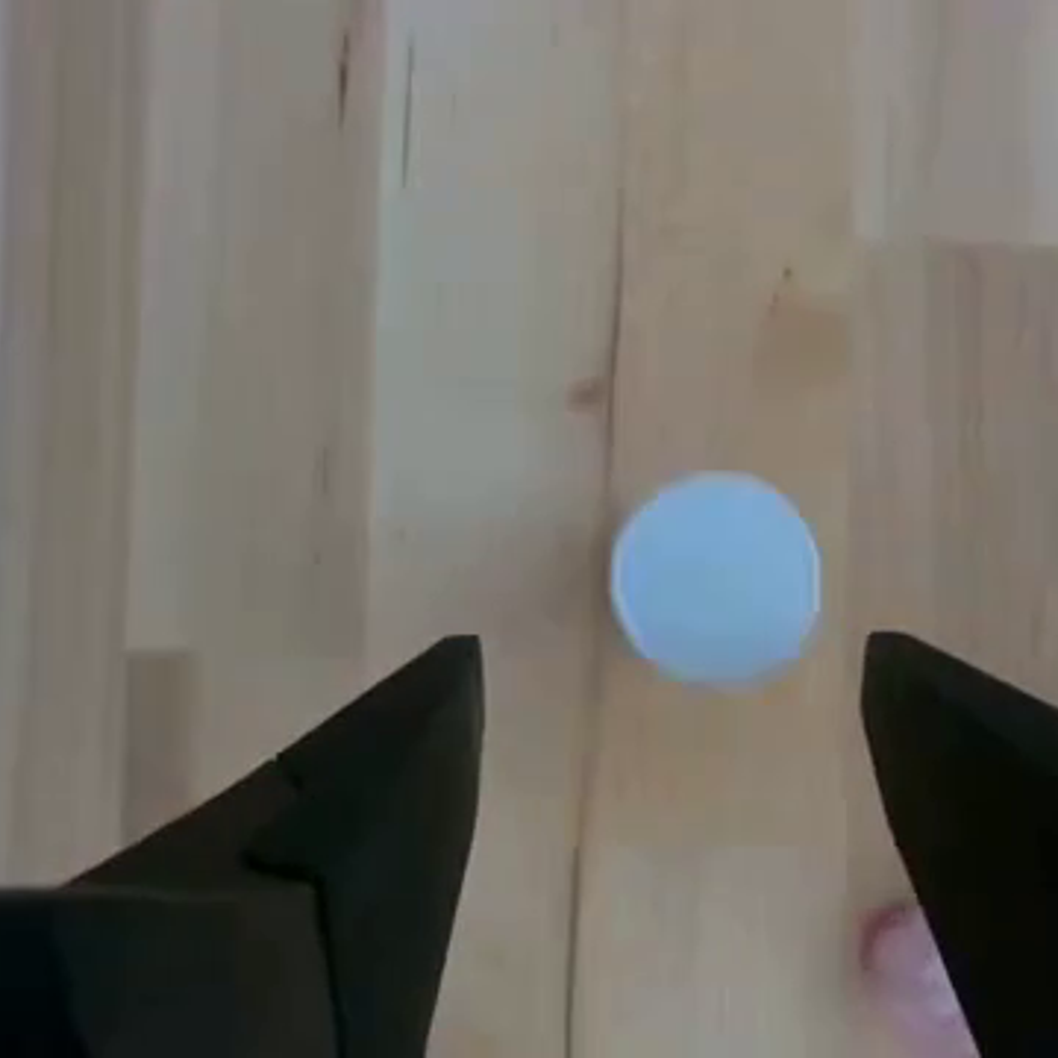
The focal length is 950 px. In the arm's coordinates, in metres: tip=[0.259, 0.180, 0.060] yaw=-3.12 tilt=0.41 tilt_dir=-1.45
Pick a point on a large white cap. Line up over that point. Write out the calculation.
Large white cap: pixel (712, 556)
Where the gripper would land: (702, 683)
Offset right in the image: about 0.001 m
Offset up in the image: about 0.015 m
Image right, in the arm's axes = (cos(yaw), sin(yaw)) = (cos(-3.12), sin(-3.12)) = (-1.000, -0.022)
Image up, in the arm's axes = (-sin(yaw), cos(yaw)) = (0.022, -1.000)
Move = offset right * image right + offset up * image up = 0.001 * (-1.000, -0.022) + 0.015 * (0.022, -1.000) = (-0.001, -0.015) m
New position = tip + move = (0.259, 0.180) + (-0.001, -0.015) = (0.258, 0.165) m
Distance to move = sqrt((-0.001)^2 + (-0.015)^2) = 0.015 m
Lined up before moving (within 0.02 m)? 0.015 < 0.02, so yes
